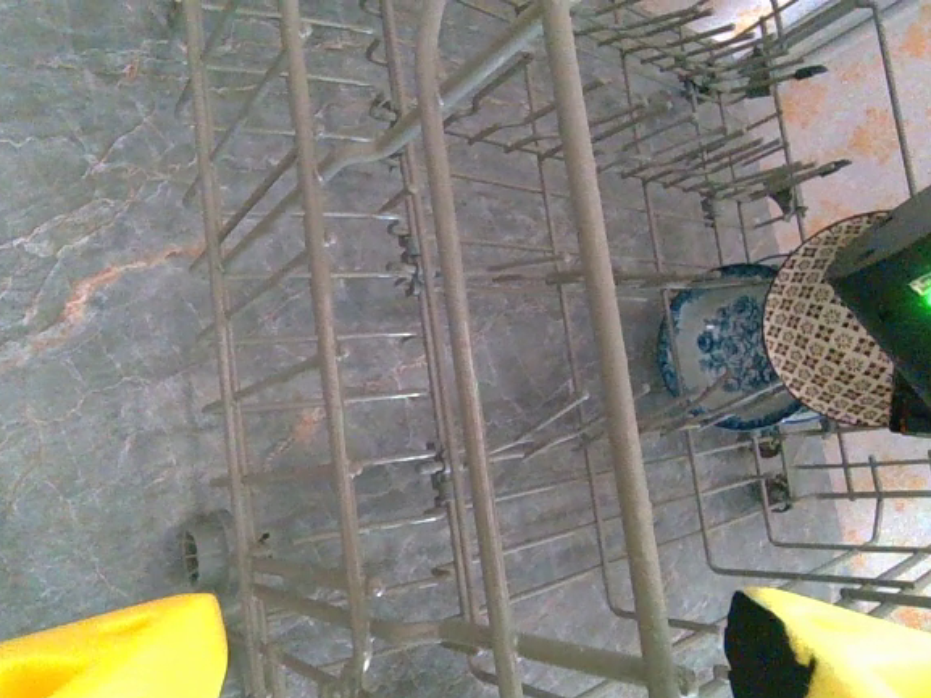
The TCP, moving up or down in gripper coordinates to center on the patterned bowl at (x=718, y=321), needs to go 9 centimeters down.
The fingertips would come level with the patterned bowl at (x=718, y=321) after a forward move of 39 centimeters.
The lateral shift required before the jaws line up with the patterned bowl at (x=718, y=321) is 18 centimeters to the right.
